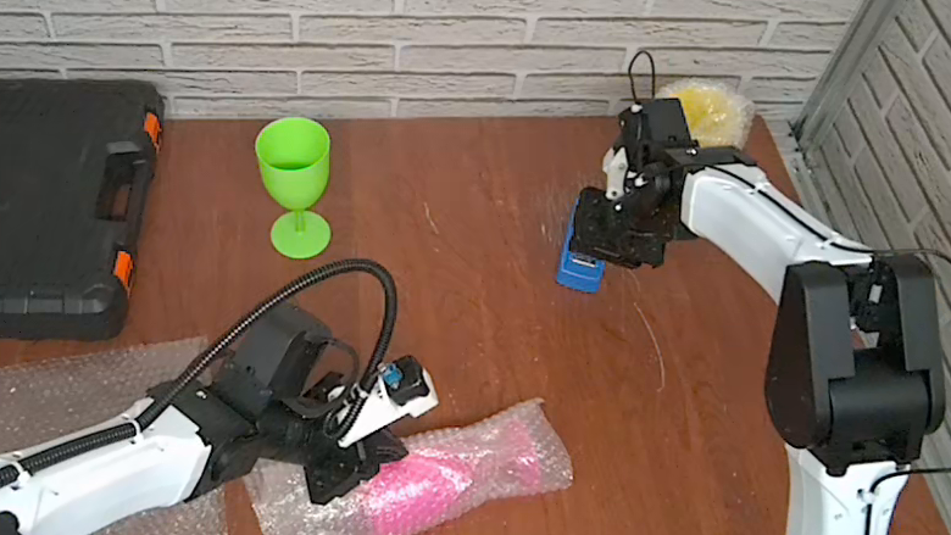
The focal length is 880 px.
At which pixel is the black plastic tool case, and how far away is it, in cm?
(18, 209), 103.3 cm
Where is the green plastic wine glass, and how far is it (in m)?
(293, 151), 1.009 m
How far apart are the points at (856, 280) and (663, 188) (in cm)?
20.4
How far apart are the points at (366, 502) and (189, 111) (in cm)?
64.9
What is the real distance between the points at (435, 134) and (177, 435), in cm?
70.9
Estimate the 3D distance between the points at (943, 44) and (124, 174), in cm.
97.1
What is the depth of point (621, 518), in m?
0.89
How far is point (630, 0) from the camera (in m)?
1.12
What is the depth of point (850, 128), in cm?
118.7
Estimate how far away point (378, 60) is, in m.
1.19
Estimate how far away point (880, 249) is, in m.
1.11
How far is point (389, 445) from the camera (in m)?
0.78
